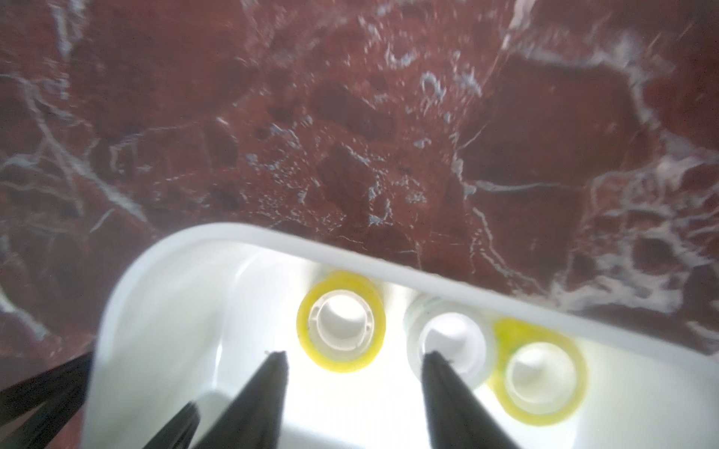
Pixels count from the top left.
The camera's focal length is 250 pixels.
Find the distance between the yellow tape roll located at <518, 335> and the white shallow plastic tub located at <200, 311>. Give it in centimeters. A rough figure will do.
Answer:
About 17 cm.
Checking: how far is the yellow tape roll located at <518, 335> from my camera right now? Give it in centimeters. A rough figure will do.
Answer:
I'd estimate 13 cm.
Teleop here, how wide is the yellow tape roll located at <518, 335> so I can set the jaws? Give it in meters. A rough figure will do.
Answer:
It's about 0.05 m across.
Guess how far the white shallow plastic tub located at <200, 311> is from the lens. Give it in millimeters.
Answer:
I'd say 136 mm.
